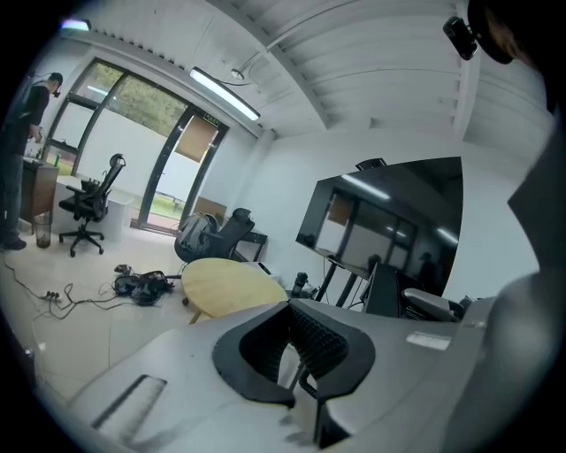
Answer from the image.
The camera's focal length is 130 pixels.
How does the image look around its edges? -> Dark and vignetted, with fisheye distortion
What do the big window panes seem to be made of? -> Glass
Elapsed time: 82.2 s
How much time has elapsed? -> The elapsed time is 82.2 seconds.
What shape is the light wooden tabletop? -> Round
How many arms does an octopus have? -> An octopus has eight arms.
Please tell me the depth of the spot at pixel (178, 267) as seen from the camera. Measure in feet. Tell me briefly. -> It's 4.8 ft away.
